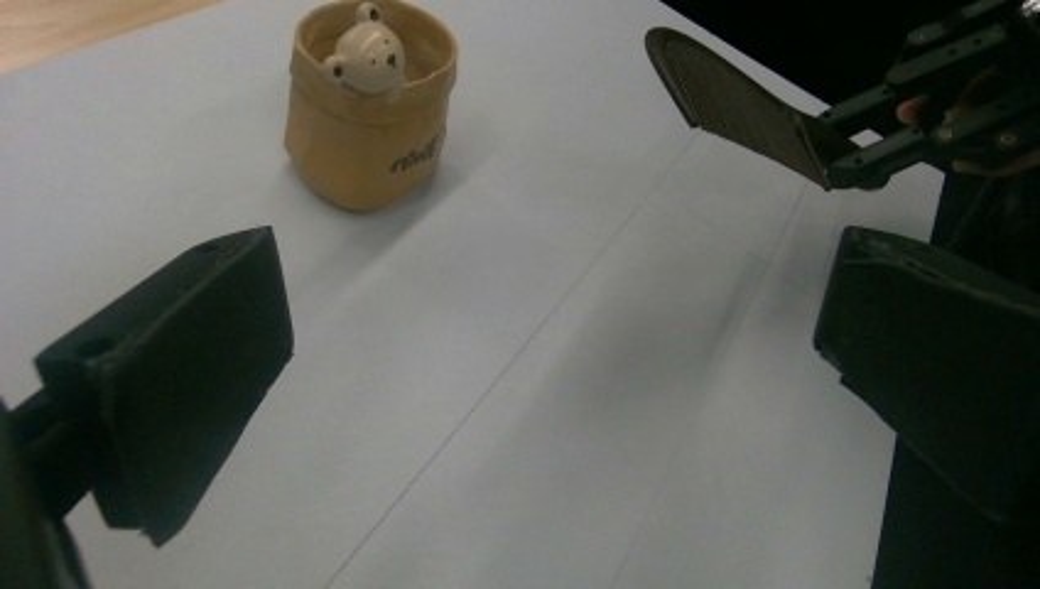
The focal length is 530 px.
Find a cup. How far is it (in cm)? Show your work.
Position in the image: (371, 104)
Opposite edges: (290, 100), (446, 111)
Size in the image = sqrt((446 - 290)^2 + (111 - 100)^2) = 156 px
True size: about 7.4 cm
Distance from the camera = focal length * true size / size in the image = 530 * 7.4 / 156 = 25.1 cm
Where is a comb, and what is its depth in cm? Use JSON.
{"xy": [737, 104], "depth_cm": 18.7}
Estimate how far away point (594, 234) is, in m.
0.328
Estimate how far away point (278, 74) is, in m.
0.329
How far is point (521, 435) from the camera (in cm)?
24.6
